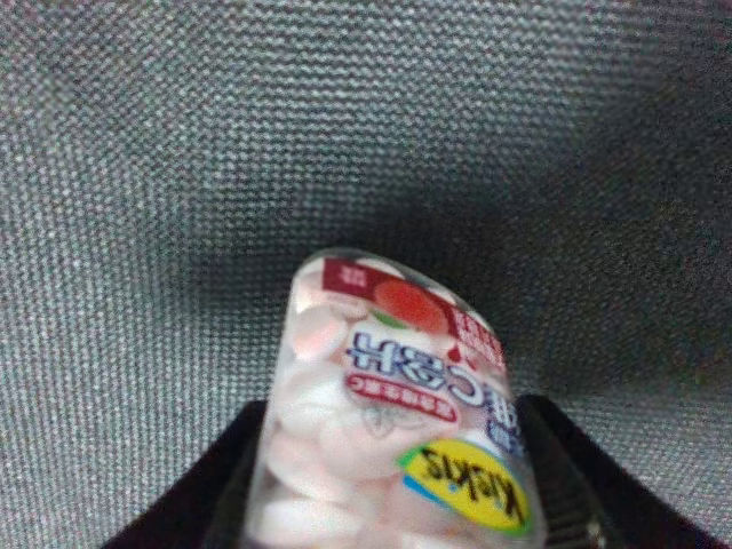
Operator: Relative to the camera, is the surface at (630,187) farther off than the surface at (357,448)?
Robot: Yes
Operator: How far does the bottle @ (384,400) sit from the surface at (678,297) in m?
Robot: They're about 0.074 m apart.
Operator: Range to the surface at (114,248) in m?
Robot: Close to 0.137 m.
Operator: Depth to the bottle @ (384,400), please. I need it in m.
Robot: The depth is 0.092 m.
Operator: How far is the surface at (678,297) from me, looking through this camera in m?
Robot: Around 0.136 m.
